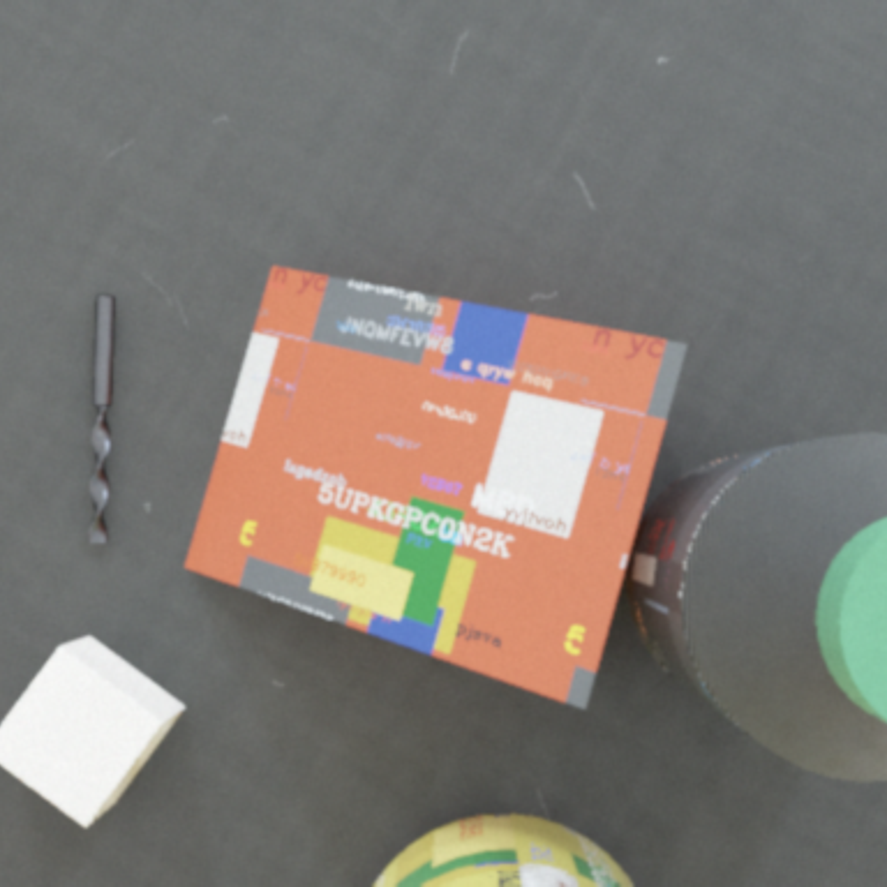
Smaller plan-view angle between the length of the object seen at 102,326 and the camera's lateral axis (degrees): 89°
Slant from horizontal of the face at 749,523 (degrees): 63°
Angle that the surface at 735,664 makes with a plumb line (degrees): 27°
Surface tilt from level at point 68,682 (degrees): 0°
